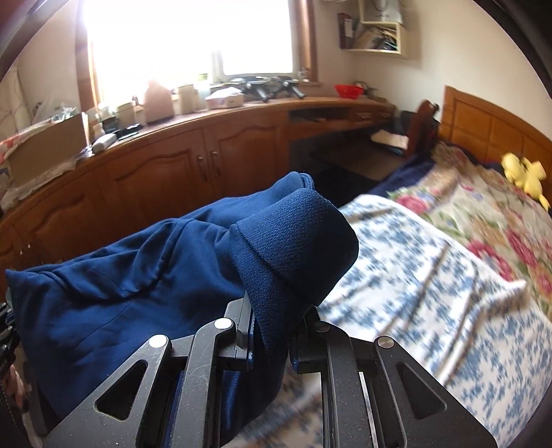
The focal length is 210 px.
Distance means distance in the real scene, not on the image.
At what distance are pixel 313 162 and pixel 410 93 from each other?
115.8cm

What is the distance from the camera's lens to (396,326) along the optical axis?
28.2 cm

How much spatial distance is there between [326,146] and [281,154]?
492mm

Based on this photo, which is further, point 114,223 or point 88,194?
point 114,223

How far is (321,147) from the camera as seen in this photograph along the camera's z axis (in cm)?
122.9

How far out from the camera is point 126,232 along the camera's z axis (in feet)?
2.026

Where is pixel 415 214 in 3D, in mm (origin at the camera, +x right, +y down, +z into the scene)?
(439, -42, 531)

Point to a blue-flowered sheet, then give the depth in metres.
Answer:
(431,293), 0.319 metres

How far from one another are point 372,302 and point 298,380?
188 millimetres

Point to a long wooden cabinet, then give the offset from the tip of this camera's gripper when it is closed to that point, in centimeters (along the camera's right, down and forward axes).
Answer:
(173,172), offset (-32.9, -22.6, 51.9)

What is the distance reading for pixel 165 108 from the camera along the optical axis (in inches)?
27.89

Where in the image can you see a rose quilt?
[483, 214]

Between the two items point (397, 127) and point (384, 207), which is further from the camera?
point (397, 127)

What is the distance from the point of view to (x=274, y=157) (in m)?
0.891

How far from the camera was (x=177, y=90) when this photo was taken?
2.359 feet

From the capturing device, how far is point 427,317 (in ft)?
0.925

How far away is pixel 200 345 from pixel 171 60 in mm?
1261

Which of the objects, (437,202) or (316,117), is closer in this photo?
(437,202)

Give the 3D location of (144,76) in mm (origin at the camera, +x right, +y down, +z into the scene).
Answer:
(-539, -653, 613)

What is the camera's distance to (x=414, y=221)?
50.6 cm

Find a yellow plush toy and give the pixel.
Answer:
(524, 173)
